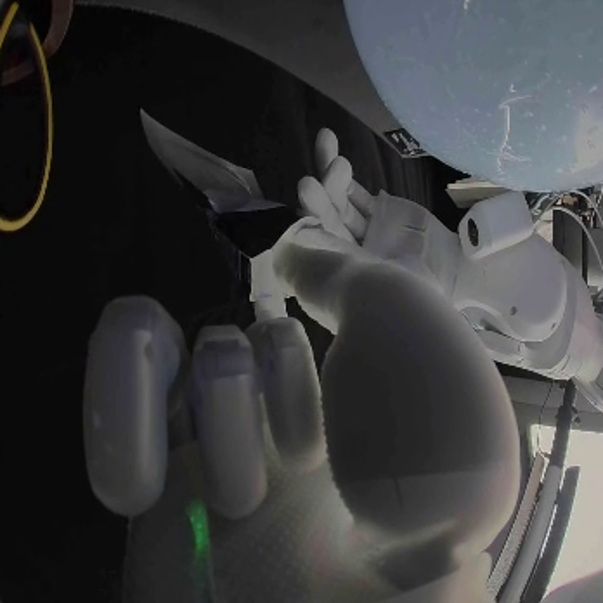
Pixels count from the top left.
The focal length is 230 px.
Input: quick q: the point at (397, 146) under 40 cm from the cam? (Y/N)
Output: N
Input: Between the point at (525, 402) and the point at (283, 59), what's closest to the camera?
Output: The closer one is the point at (283, 59).
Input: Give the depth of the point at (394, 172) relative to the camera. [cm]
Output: About 139.4 cm from the camera.
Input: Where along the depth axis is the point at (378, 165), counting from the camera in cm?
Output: It's roughly 121.0 cm from the lens.
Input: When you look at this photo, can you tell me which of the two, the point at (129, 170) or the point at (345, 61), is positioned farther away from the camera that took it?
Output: The point at (129, 170) is the farther one.
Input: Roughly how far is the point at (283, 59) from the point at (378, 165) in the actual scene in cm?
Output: The distance is about 114.1 cm.
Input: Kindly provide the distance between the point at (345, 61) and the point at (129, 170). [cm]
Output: The distance is about 42.4 cm.
